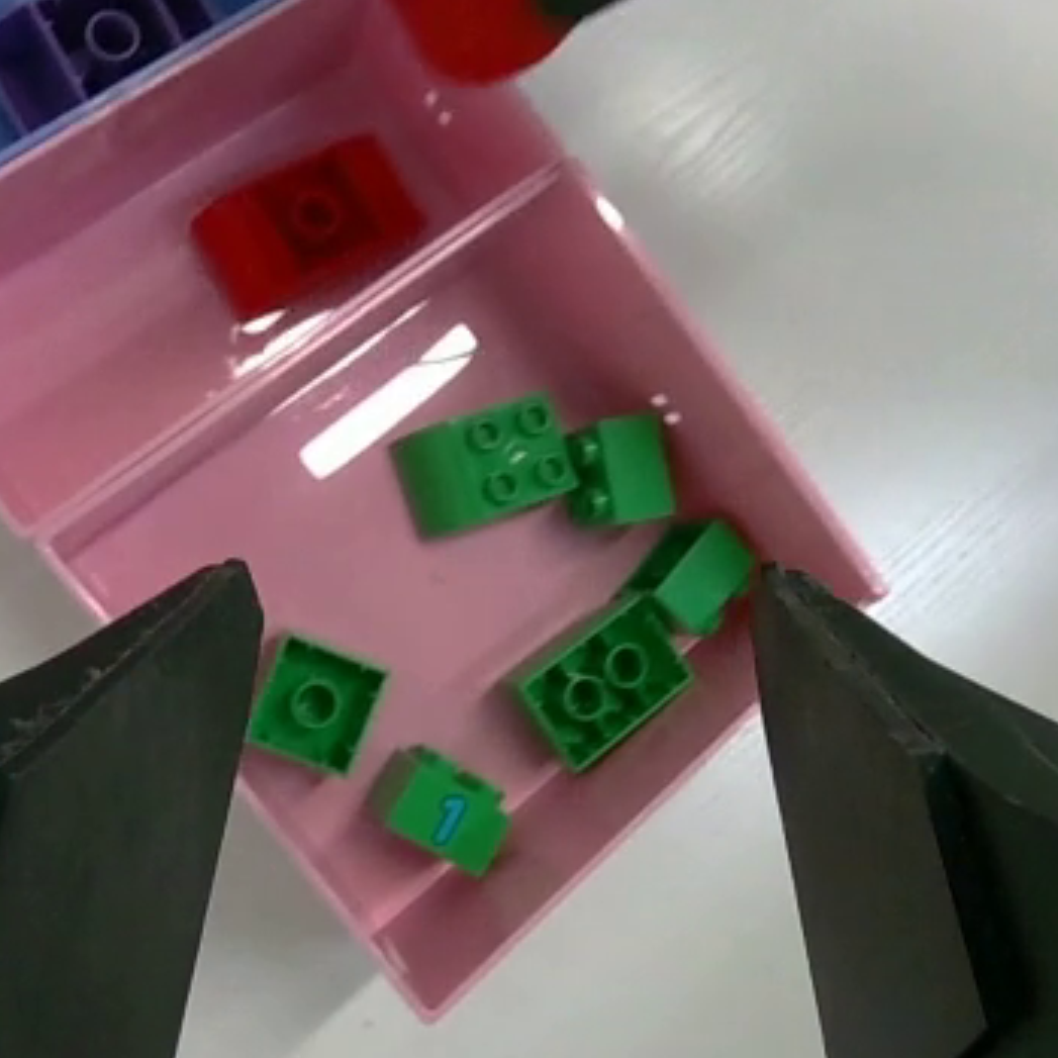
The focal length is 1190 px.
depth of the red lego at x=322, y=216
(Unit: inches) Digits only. 13.8
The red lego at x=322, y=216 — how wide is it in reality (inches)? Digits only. 1.4
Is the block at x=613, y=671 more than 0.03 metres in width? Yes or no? yes
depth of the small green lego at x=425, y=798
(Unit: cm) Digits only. 32.7
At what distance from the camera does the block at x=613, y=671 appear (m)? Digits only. 0.362
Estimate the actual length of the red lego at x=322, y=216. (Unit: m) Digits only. 0.060
